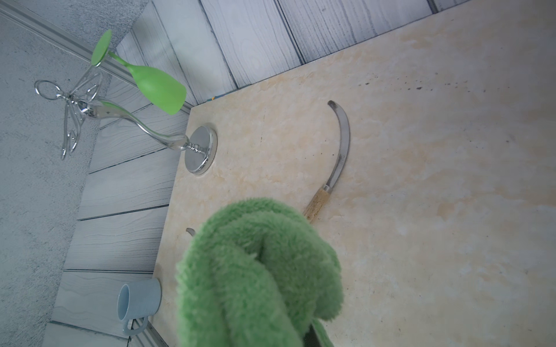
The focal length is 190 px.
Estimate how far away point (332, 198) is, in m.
0.331
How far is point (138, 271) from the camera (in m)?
0.652
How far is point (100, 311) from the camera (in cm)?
58.7
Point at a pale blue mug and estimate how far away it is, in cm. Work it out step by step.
Pixel: (139, 300)
Edge pixels: (136, 281), (144, 330)
Apparent size = sqrt((144 - 136)^2 + (330 - 281)^2) = 50 px
True size ≈ 14.5 cm
Distance = focal length * true size / apparent size = 190 * 14.5 / 50 = 55.1 cm
